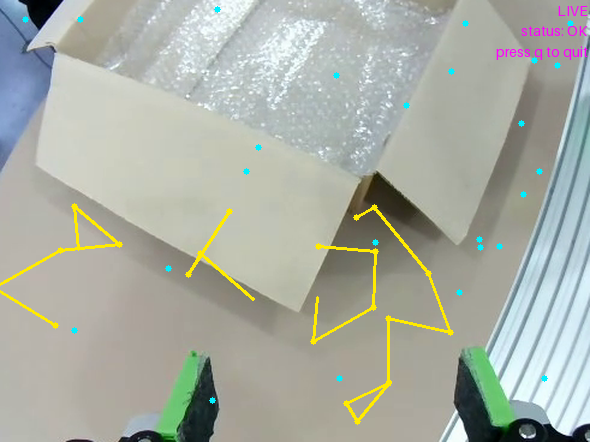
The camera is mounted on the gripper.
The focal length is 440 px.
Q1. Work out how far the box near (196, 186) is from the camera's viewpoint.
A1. 14.9 in

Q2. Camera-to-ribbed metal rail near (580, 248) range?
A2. 21.1 in

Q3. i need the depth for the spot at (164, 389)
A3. 15.4 in

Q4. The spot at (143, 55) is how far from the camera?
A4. 18.8 in

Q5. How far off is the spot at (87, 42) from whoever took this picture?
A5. 17.1 in

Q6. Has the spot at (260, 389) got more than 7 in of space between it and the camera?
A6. yes

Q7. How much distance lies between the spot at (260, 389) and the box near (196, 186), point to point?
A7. 7.7 in

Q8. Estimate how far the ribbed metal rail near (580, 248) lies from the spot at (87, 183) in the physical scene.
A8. 25.3 in

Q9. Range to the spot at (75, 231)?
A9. 17.2 in

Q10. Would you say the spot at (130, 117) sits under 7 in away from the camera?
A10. no

